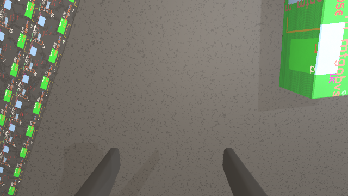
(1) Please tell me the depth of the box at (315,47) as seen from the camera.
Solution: 148 mm
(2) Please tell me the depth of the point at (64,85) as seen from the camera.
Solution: 200 mm
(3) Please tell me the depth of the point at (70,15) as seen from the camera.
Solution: 864 mm
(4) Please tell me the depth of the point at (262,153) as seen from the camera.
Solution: 232 mm
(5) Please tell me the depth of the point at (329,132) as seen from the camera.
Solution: 225 mm
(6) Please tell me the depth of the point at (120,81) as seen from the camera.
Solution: 201 mm
